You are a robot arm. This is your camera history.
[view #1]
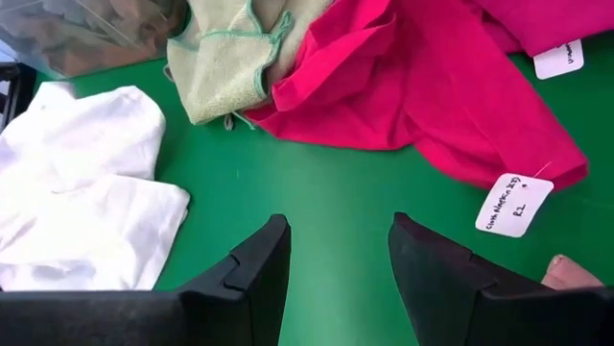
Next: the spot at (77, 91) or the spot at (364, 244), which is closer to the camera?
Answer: the spot at (364, 244)
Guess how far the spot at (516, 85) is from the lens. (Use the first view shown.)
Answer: 23.1 centimetres
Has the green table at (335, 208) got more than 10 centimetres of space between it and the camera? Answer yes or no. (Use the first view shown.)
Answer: yes
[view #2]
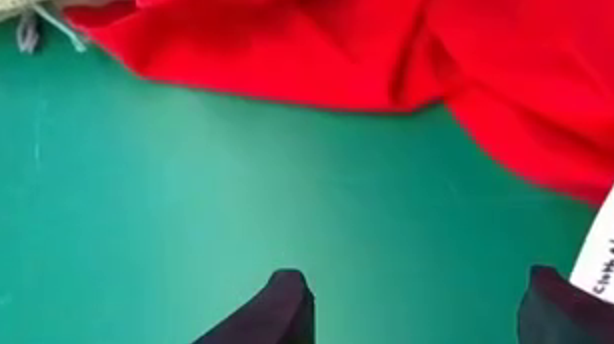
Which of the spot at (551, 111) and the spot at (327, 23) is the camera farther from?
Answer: the spot at (327, 23)
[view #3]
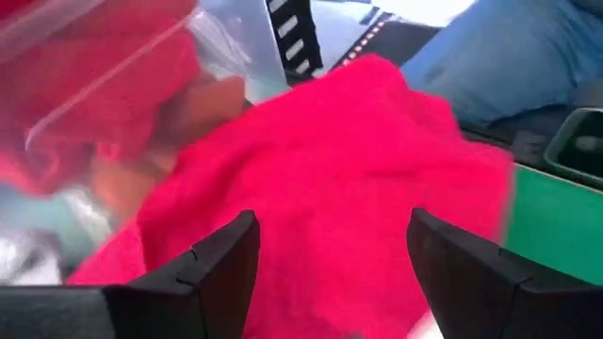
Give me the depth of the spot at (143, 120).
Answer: 19.2 centimetres
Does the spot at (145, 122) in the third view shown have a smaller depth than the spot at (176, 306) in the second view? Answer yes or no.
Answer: yes
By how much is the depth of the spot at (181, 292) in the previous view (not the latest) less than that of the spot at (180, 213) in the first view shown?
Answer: 6.7 centimetres
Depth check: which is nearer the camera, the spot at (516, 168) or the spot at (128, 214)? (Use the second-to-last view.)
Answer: the spot at (516, 168)
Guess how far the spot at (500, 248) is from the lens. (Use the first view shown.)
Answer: 23.6 centimetres
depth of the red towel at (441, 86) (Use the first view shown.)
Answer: 25.4 centimetres
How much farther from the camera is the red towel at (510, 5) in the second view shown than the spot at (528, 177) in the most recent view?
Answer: 3.6 centimetres
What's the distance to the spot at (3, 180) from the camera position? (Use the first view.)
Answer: 31.3 centimetres
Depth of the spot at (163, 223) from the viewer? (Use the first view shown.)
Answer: 30.8 centimetres
